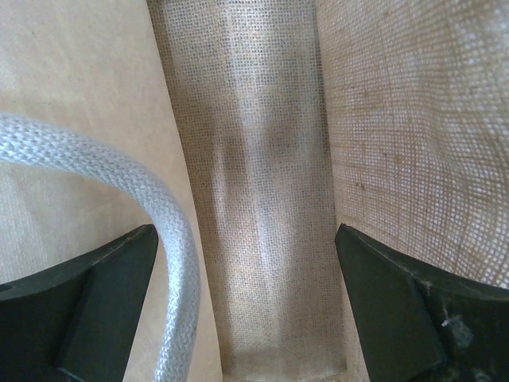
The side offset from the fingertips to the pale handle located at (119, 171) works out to 4.8cm to the left.
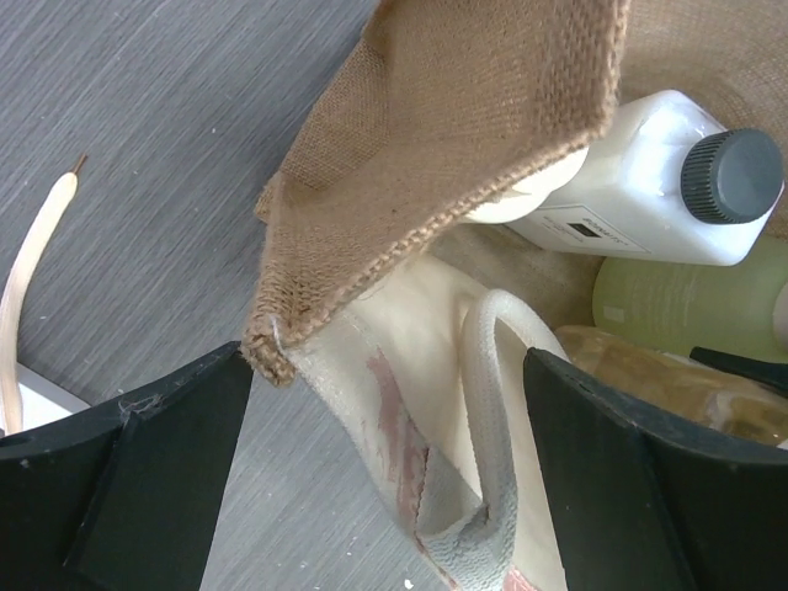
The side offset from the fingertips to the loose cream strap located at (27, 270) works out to 21.6cm to the left.
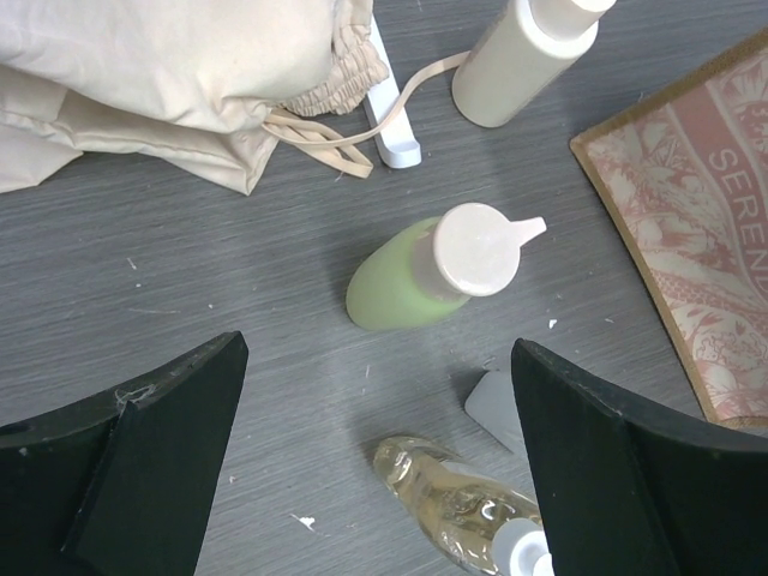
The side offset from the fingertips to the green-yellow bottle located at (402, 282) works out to 1.3cm to the right.
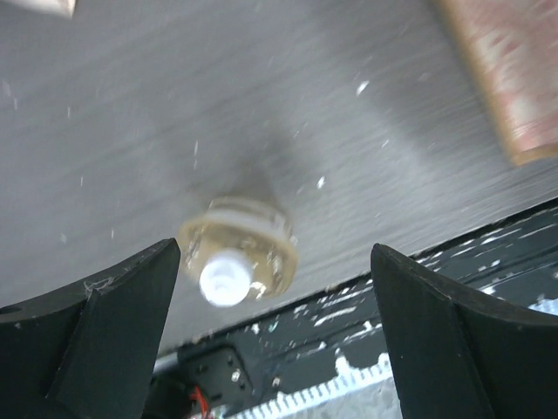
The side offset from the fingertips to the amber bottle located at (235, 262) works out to 2.3cm to the left.
